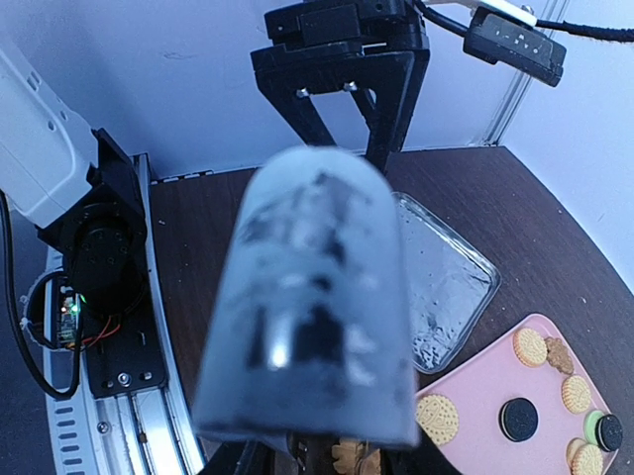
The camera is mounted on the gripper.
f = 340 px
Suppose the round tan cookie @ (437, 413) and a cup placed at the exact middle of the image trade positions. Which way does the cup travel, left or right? Right
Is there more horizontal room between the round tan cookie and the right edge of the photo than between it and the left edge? No
